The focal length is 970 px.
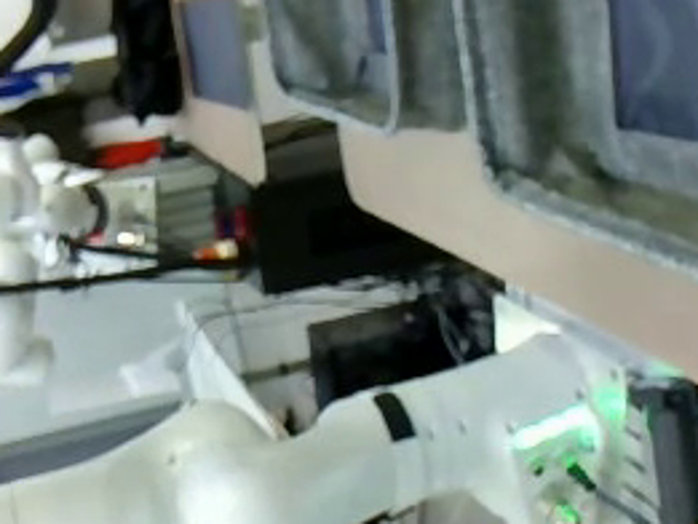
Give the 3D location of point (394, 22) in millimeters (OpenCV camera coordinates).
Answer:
(29, -149, 594)

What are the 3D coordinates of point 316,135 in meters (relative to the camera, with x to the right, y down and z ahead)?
(-0.066, -0.264, 2.017)

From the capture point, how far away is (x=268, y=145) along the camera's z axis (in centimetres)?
195.1

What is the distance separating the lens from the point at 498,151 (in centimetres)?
53.3

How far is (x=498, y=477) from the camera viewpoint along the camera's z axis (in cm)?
87.8

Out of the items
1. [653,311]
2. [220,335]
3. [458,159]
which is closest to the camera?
[653,311]

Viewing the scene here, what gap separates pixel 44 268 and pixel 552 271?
1333 millimetres

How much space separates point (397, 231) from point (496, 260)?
1.304m

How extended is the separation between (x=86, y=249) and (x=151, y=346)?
0.752m

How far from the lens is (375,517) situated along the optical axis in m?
0.857

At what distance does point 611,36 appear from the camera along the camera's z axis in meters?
0.509

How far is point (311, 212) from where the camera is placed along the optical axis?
75.41 inches

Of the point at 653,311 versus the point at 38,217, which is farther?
the point at 38,217

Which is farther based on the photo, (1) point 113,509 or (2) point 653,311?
(1) point 113,509

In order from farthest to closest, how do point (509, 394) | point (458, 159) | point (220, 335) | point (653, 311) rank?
point (220, 335), point (509, 394), point (458, 159), point (653, 311)

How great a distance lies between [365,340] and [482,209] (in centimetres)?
217.0

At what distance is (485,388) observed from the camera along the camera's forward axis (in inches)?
34.86

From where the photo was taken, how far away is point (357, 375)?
274.4 cm

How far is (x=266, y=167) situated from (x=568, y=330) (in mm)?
1105

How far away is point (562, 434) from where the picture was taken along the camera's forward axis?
861 mm

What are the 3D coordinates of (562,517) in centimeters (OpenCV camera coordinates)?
(20.2, 23.7, 87.8)

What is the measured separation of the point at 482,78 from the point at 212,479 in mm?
425
